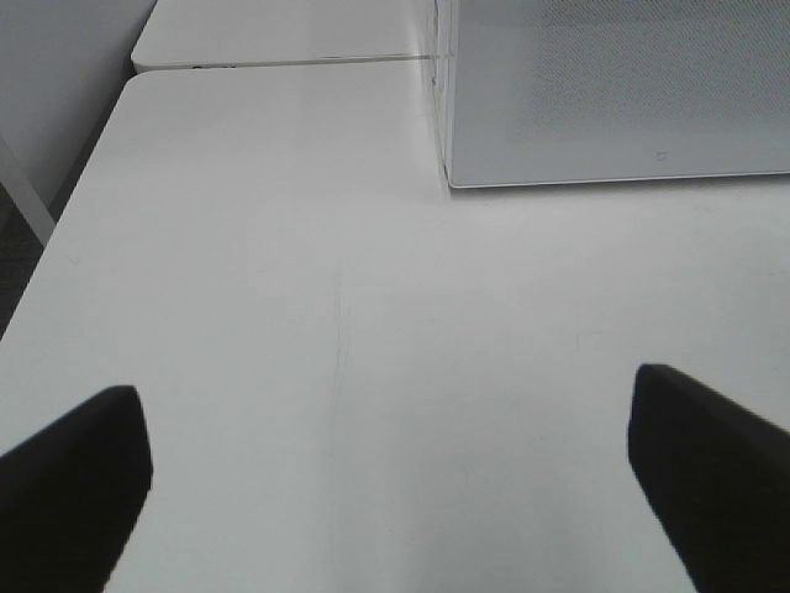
In the approach direction, what's the distance between the fingertips and the microwave at [558, 92]? Answer in a sentence. Answer: Projected onto the approach axis, the distance from the fingertips to the microwave at [558, 92] comes to 37.9 cm.
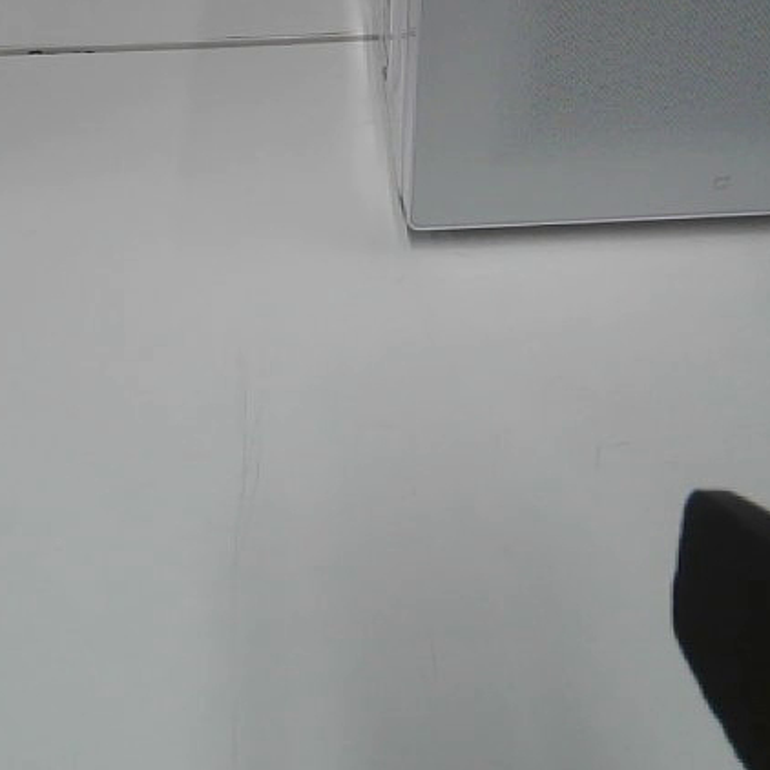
In the approach direction, what's the distance between the fingertips and the microwave at [566, 88]? Answer in a sentence. Answer: Projected onto the approach axis, the distance from the fingertips to the microwave at [566, 88] comes to 37.3 cm.
